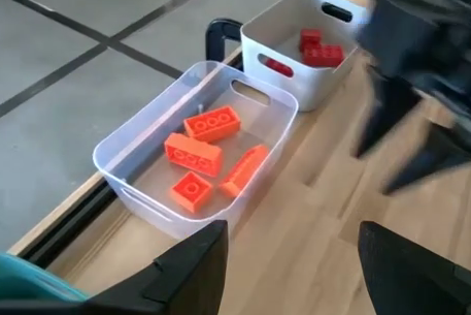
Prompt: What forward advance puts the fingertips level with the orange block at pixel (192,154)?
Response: 278 mm

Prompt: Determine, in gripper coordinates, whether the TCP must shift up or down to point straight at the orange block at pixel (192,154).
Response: down

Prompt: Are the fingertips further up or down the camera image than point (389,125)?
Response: down

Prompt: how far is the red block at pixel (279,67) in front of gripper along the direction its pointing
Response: 387 mm

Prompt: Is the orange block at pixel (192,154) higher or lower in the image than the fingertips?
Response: higher

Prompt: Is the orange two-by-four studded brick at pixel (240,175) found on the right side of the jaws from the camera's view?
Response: no

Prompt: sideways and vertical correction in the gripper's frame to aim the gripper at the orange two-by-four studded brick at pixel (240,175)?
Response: left 44 mm, then down 70 mm

